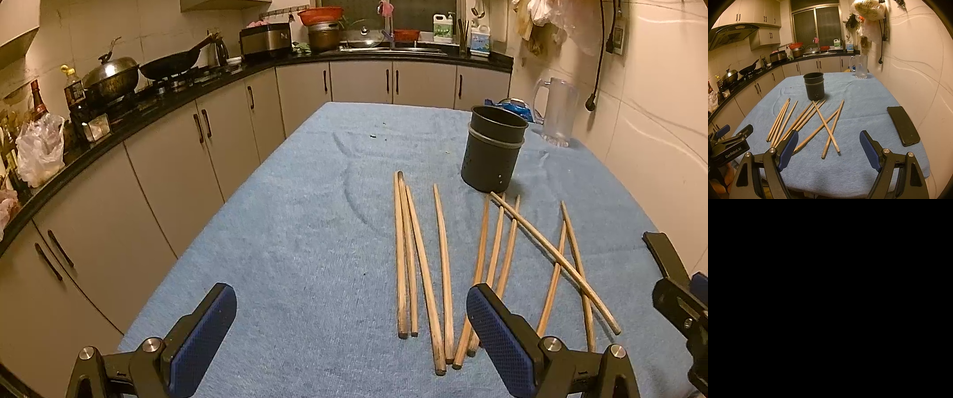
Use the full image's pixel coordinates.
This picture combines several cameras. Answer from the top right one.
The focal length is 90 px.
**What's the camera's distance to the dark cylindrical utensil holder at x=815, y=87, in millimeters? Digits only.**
355

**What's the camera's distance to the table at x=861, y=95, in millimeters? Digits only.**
418

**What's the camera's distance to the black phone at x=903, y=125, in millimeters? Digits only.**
234

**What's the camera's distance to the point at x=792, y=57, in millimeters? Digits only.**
1758

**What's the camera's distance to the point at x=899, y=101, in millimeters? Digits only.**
478

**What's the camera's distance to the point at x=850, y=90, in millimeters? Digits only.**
460

